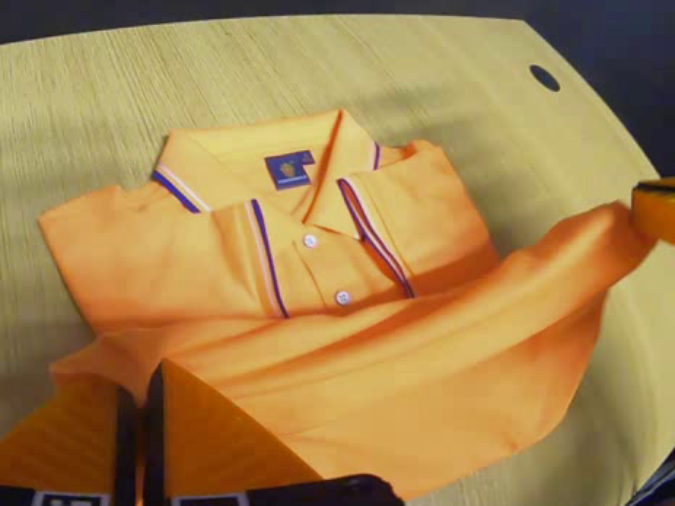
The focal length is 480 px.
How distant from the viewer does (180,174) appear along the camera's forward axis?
1.000 ft

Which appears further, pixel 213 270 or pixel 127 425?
pixel 213 270

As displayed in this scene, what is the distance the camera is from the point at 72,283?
0.249 meters

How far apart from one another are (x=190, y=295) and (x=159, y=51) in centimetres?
25.1

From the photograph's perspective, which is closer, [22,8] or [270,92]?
[22,8]

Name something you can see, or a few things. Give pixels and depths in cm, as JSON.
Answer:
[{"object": "shirt", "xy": [314, 295], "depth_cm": 30.8}, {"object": "small dark neck label", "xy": [287, 171], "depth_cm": 35.0}]

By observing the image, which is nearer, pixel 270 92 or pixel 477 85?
pixel 270 92

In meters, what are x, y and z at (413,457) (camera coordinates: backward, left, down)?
(-0.267, -0.061, 0.142)

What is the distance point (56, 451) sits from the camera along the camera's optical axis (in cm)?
8.6

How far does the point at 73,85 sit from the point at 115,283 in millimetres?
197

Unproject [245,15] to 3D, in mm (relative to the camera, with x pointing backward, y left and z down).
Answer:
(-392, 72, -258)

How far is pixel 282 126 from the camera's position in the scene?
0.360 m

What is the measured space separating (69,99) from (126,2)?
110mm

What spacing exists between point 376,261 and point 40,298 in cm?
22.9

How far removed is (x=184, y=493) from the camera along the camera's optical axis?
3.29 inches

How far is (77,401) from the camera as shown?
11.1 cm

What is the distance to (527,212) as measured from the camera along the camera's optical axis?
436mm

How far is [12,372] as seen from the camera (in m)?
0.215
